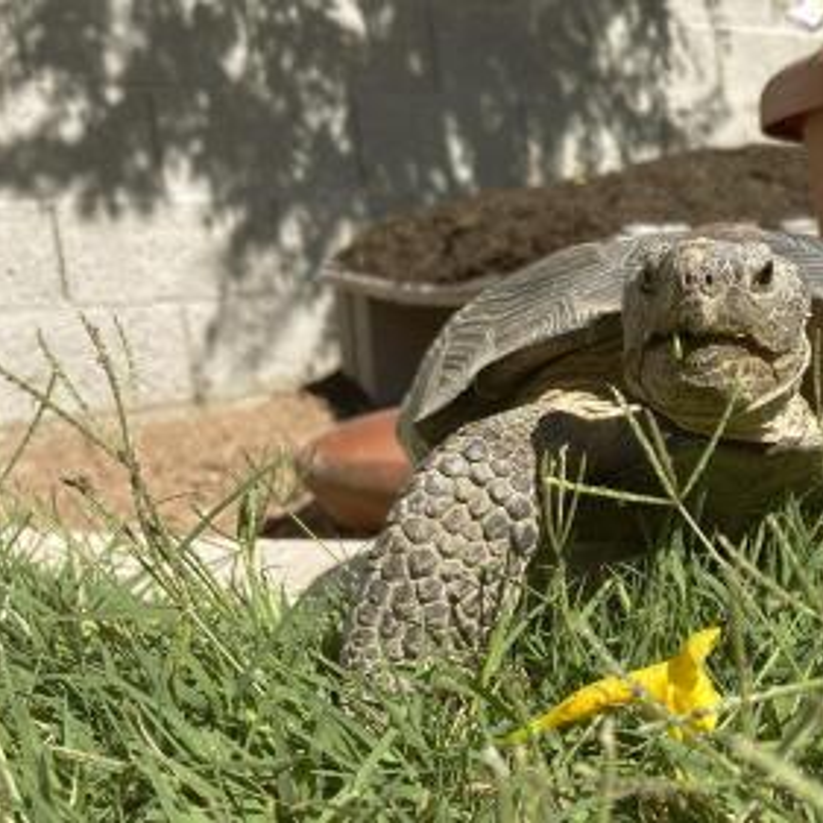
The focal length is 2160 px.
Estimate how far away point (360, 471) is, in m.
1.237
